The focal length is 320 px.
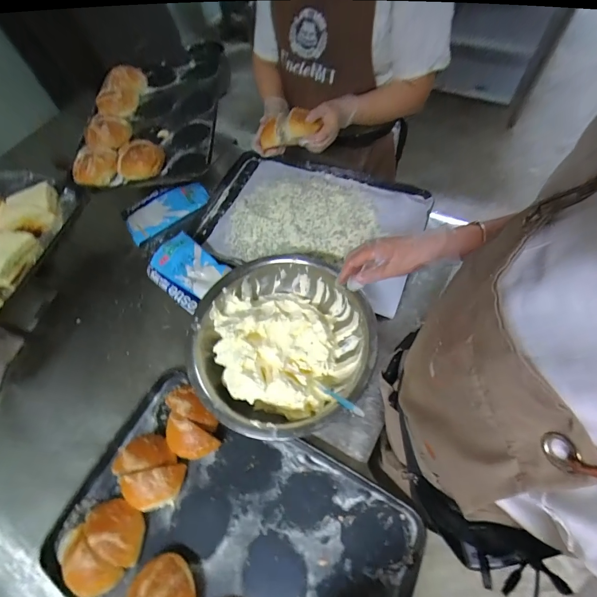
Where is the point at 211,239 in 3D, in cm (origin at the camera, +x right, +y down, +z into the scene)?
(-24.7, -16.7, 90.0)

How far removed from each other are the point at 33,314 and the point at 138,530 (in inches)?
23.80

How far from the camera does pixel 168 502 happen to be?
0.618 m

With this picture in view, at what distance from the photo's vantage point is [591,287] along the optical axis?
195 millimetres

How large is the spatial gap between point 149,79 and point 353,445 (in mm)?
1275

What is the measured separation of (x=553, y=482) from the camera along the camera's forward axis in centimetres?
19.7

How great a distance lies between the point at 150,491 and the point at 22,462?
12.53 inches

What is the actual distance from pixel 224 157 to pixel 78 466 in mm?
926

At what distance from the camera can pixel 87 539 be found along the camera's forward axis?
55.0 centimetres

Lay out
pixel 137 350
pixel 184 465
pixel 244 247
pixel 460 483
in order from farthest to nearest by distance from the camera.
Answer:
pixel 244 247 → pixel 137 350 → pixel 184 465 → pixel 460 483

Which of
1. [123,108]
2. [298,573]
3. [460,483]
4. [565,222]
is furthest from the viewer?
[123,108]

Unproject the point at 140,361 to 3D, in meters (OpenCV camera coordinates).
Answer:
(-0.381, 0.152, 0.764)

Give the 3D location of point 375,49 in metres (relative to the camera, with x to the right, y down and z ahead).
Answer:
(0.166, -0.534, 0.681)

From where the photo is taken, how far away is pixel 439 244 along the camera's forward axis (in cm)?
46.2

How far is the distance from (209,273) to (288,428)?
0.438 m

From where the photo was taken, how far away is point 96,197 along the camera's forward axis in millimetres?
1238

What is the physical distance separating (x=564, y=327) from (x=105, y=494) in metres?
0.791

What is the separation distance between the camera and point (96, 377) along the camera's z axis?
75.4 centimetres

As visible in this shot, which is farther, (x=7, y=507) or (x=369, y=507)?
(x=7, y=507)

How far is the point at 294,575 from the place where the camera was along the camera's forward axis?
53.7 centimetres

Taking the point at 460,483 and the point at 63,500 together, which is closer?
the point at 460,483

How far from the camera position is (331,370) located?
2.215 feet
